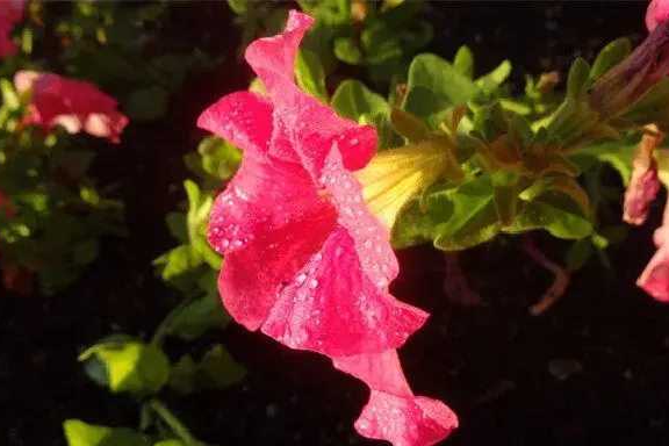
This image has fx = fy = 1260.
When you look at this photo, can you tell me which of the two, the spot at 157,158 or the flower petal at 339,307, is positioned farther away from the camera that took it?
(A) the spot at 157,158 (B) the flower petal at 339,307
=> A
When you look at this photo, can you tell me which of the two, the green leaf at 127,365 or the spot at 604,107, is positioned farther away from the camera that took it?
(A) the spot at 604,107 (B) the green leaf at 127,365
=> B
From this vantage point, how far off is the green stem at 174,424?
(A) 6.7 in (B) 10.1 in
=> B
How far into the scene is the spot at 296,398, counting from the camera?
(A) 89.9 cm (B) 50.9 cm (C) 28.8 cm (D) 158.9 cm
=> C
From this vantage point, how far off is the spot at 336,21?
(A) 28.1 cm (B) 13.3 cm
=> A
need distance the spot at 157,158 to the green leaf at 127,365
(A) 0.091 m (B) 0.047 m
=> A
